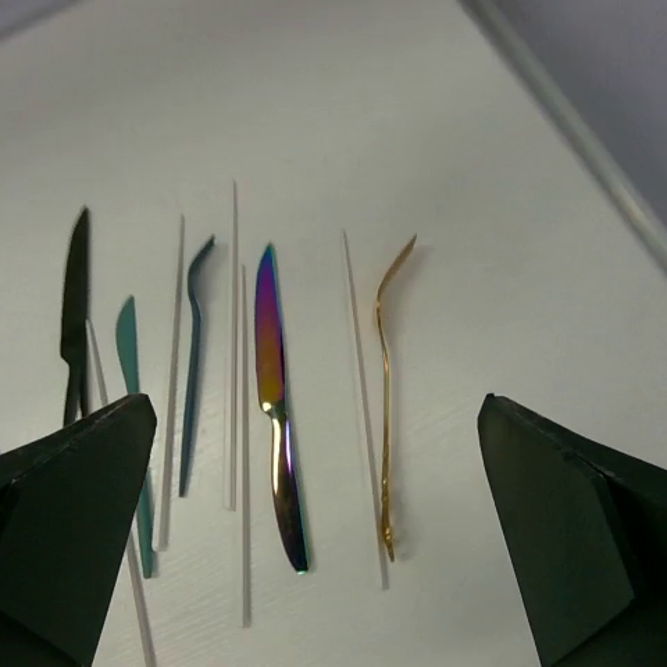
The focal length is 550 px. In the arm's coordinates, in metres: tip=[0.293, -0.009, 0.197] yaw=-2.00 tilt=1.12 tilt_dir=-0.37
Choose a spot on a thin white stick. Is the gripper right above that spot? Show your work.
Thin white stick: at (367, 455)
Going straight down, the gripper lands at: (356, 448)
Error right in the picture ≈ 0.007 m
Error up in the picture ≈ -0.004 m
Picture right, in the arm's axes = (cos(yaw), sin(yaw)) = (cos(-2.00), sin(-2.00)) = (-0.416, -0.909)
Picture up, in the arm's axes = (-sin(yaw), cos(yaw)) = (0.909, -0.416)
Move = error right × picture right + error up × picture up = 0.007 × (-0.416, -0.909) + (-0.004) × (0.909, -0.416) = (-0.007, -0.005) m
Goal = tip + move = (0.293, -0.009) + (-0.007, -0.005) = (0.286, -0.014) m
Distance to move = √((-0.007)² + (-0.005)²) = 0.009 m
Lined up (within 0.02 m)? 0.009 < 0.02, so yes
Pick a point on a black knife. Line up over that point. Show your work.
Black knife: at (74, 346)
Going straight down, the gripper lands at: (356, 448)
Error right in the picture ≈ -0.196 m
Error up in the picture ≈ 0.072 m
Picture right, in the arm's axes = (cos(yaw), sin(yaw)) = (cos(-2.00), sin(-2.00)) = (-0.416, -0.909)
Picture up, in the arm's axes = (-sin(yaw), cos(yaw)) = (0.909, -0.416)
Move = error right × picture right + error up × picture up = -0.196 × (-0.416, -0.909) + 0.072 × (0.909, -0.416) = (0.147, 0.148) m
Goal = tip + move = (0.293, -0.009) + (0.147, 0.148) = (0.440, 0.139) m
Distance to move = √(0.147² + 0.148²) = 0.209 m
Lined up before the move (within 0.02 m)? 0.209 ≥ 0.02, so no
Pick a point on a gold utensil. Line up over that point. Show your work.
Gold utensil: at (407, 249)
Going straight down, the gripper lands at: (356, 448)
Error right in the picture ≈ 0.038 m
Error up in the picture ≈ 0.133 m
Picture right, in the arm's axes = (cos(yaw), sin(yaw)) = (cos(-2.00), sin(-2.00)) = (-0.416, -0.909)
Picture up, in the arm's axes = (-sin(yaw), cos(yaw)) = (0.909, -0.416)
Move = error right × picture right + error up × picture up = 0.038 × (-0.416, -0.909) + 0.133 × (0.909, -0.416) = (0.105, -0.090) m
Goal = tip + move = (0.293, -0.009) + (0.105, -0.090) = (0.398, -0.099) m
Distance to move = √(0.105² + (-0.090)²) = 0.138 m
Lined up before the move (within 0.02 m)? 0.138 ≥ 0.02, so no
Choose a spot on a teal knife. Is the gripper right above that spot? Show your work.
Teal knife: at (127, 325)
Going straight down, the gripper lands at: (356, 448)
Error right in the picture ≈ -0.159 m
Error up in the picture ≈ 0.086 m
Picture right, in the arm's axes = (cos(yaw), sin(yaw)) = (cos(-2.00), sin(-2.00)) = (-0.416, -0.909)
Picture up, in the arm's axes = (-sin(yaw), cos(yaw)) = (0.909, -0.416)
Move = error right × picture right + error up × picture up = -0.159 × (-0.416, -0.909) + 0.086 × (0.909, -0.416) = (0.144, 0.109) m
Goal = tip + move = (0.293, -0.009) + (0.144, 0.109) = (0.437, 0.100) m
Distance to move = √(0.144² + 0.109²) = 0.181 m
Lined up (within 0.02 m)? 0.181 ≥ 0.02, so no
